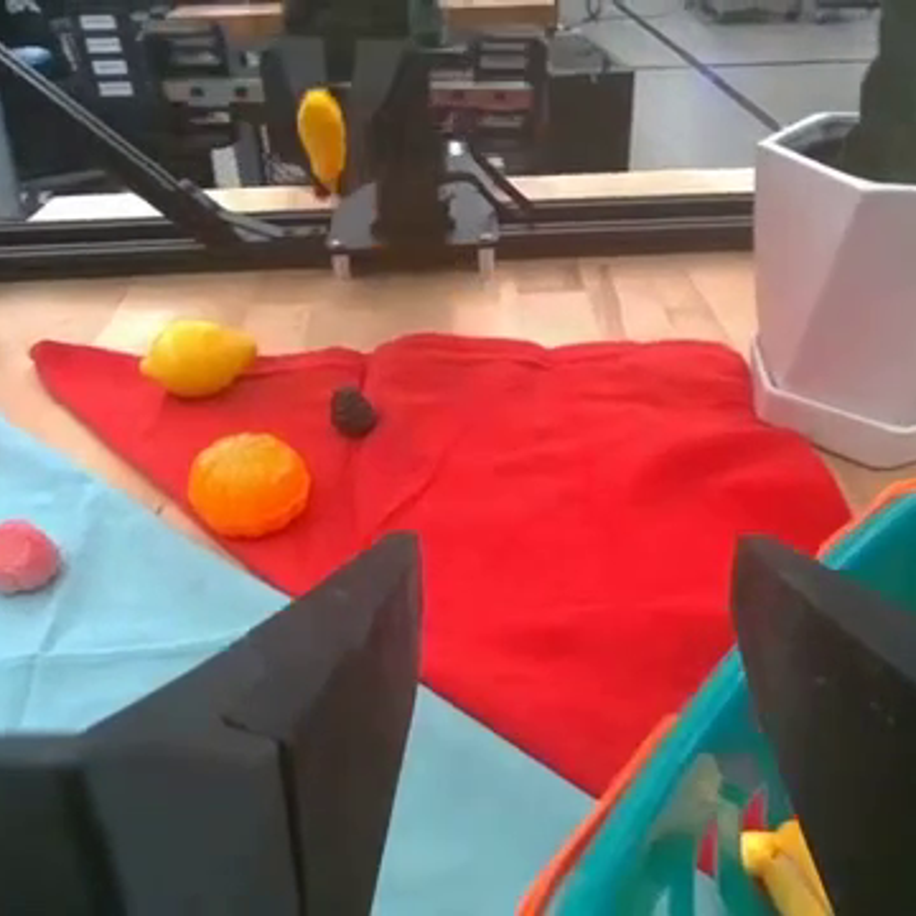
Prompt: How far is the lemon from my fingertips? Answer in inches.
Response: 15.5

